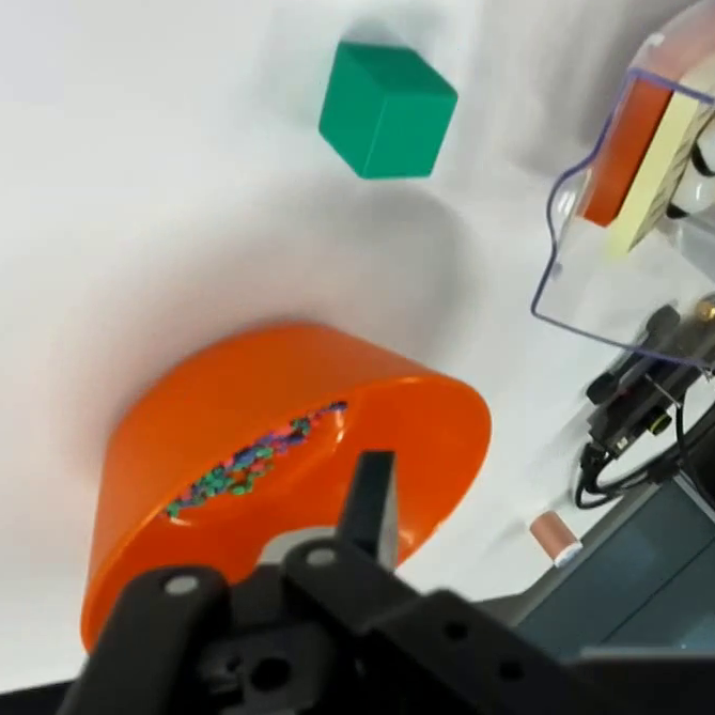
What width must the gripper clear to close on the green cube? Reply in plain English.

About 4.0 cm, judging by the image.

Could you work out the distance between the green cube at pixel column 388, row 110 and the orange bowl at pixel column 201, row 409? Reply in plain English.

About 11.7 cm, straight-line.

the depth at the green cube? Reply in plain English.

It's about 23.2 cm away.

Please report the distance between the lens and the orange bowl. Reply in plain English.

26.6 cm or so.

